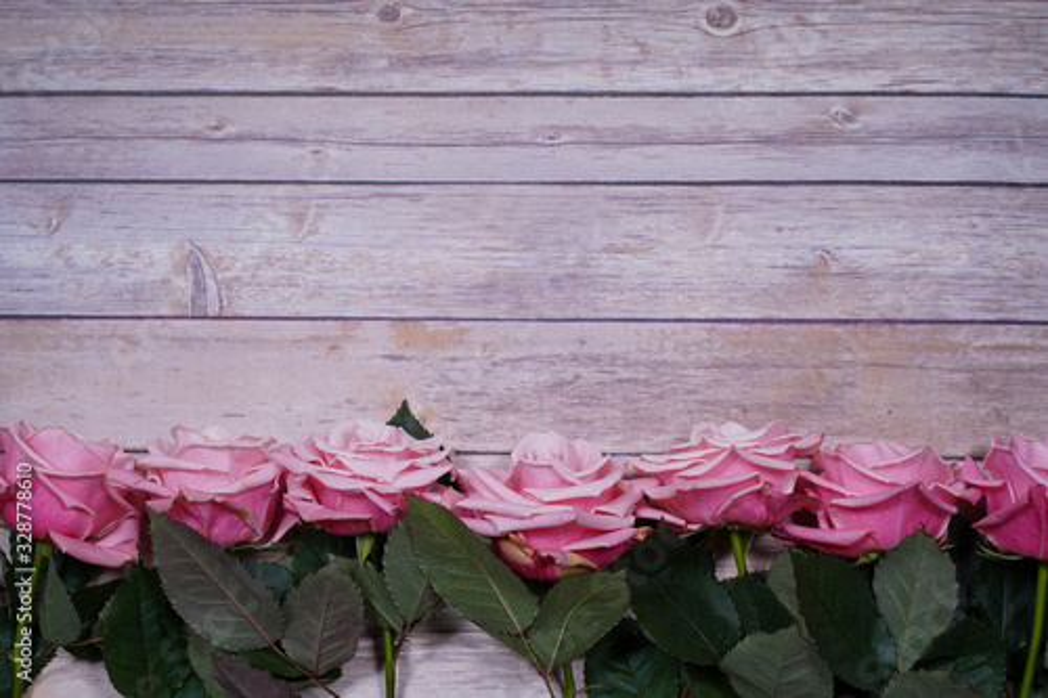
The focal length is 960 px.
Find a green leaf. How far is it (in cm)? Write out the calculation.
Location: (843, 619)
Opposite edges: (808, 554), (879, 688)
Size in pixels = sqrt((879 - 808)^2 + (688 - 554)^2) = 152 px
Actual size ≈ 4.8 cm
Distance from the camera = focal length * actual size / size in pixels = 960 * 4.8 / 152 = 30.3 cm
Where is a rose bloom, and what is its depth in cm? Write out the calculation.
Location: (724, 476)
Opposite edges: (638, 510), (820, 443)
Size in pixels = sqrt((820 - 638)^2 + (510 - 443)^2) = 194 px
Actual size ≈ 6.5 cm
Distance from the camera = focal length * actual size / size in pixels = 960 * 6.5 / 194 = 32.2 cm
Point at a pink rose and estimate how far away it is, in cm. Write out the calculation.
Location: (552, 508)
Opposite edges: (453, 504), (646, 531)
Size in pixels = sqrt((646 - 453)^2 + (531 - 504)^2) = 195 px
Actual size ≈ 6.3 cm
Distance from the camera = focal length * actual size / size in pixels = 960 * 6.3 / 195 = 31.0 cm
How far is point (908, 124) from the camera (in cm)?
38.5
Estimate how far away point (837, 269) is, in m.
0.38
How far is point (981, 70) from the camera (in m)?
0.39
